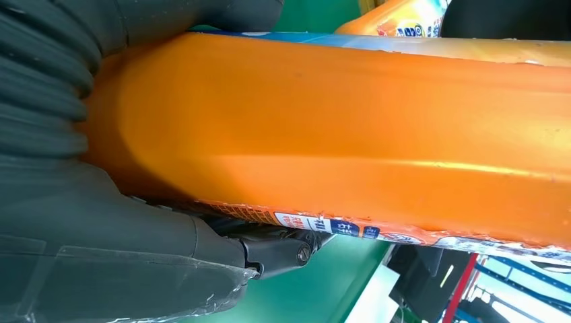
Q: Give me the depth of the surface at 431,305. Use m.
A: Roughly 0.77 m from the viewpoint.
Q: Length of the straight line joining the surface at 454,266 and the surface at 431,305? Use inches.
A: That's roughly 5 in.
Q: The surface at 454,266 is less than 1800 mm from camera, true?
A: yes
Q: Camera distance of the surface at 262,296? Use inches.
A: It's roughly 16 in from the lens.
